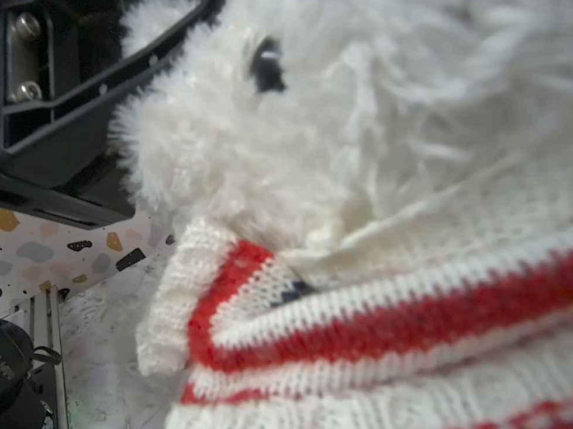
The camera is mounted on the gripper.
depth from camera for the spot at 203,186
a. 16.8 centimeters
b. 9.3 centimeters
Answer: b.
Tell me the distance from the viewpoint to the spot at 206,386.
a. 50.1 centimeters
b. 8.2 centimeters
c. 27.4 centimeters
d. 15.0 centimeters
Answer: b.
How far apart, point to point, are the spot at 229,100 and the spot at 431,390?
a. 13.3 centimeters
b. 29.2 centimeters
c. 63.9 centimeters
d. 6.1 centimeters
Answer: d.
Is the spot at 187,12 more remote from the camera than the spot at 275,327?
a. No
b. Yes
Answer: b.
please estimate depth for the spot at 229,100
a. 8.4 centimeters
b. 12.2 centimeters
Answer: a.
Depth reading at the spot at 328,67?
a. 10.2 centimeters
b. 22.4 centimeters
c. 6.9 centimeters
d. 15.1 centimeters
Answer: c.
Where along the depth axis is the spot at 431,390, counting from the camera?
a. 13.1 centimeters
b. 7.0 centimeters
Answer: b.
